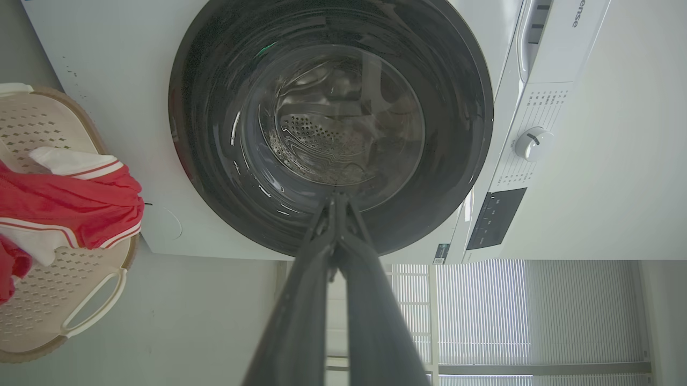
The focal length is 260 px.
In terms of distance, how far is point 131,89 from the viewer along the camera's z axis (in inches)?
16.55

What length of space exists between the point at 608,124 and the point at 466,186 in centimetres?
27.9

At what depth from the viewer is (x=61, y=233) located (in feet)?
1.336

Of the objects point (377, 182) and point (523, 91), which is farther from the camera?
point (377, 182)

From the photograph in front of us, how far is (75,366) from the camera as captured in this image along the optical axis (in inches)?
18.80

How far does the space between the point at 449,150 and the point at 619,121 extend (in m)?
0.317

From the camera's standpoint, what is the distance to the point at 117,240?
0.430m

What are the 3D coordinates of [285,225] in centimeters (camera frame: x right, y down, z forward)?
(-10.7, 7.9, 51.9)

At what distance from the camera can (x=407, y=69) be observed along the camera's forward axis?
0.377m

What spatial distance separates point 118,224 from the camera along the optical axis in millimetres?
421

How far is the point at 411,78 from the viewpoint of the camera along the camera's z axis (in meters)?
0.383

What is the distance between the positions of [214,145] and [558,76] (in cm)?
55.0

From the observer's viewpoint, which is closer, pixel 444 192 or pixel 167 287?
pixel 444 192

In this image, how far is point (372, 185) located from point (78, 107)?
1.524 feet

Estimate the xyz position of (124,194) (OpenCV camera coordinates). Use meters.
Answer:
(-0.337, 0.015, 0.405)

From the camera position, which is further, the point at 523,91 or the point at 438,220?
the point at 438,220

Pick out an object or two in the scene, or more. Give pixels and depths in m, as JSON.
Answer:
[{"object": "machine", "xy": [108, 65], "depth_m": 0.401}, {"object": "door", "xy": [215, 177], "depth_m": 0.461}]

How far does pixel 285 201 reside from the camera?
1.722 ft
